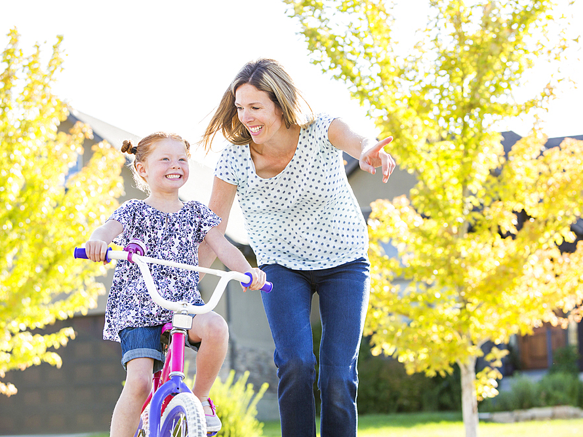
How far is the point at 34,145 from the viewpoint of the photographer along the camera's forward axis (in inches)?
342

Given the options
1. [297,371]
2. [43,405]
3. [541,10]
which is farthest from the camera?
[43,405]

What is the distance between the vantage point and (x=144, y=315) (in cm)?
305

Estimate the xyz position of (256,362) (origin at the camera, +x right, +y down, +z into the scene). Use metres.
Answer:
(-0.76, 3.09, 14.20)

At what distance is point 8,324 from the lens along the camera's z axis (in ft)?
27.5

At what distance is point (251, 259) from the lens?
14.8 metres

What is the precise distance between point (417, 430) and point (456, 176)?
5.79 meters

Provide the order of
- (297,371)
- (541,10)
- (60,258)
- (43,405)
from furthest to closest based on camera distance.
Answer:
(43,405), (60,258), (541,10), (297,371)

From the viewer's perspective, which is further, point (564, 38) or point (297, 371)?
point (564, 38)

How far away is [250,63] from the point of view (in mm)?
3241

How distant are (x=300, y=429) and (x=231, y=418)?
459cm

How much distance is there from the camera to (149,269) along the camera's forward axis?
114 inches

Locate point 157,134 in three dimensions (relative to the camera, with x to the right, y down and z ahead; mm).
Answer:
(-674, -423, 3351)

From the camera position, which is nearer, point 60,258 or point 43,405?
point 60,258

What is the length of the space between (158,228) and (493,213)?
4705mm

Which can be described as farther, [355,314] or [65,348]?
[65,348]

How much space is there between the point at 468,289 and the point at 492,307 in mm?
324

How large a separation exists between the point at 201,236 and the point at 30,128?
6272 mm

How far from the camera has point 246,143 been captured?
3411 mm

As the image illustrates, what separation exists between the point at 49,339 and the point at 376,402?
7.78 metres

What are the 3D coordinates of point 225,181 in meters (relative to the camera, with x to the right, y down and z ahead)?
(-0.33, -0.19, 3.38)

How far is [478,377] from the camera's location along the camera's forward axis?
7.88 meters

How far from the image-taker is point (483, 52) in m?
6.85
